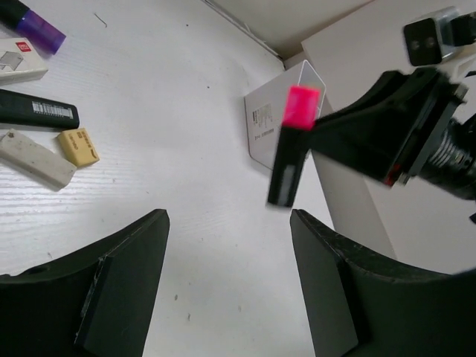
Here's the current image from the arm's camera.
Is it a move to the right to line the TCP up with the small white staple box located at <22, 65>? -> no
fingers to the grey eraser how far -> approximately 179mm
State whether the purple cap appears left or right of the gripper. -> left
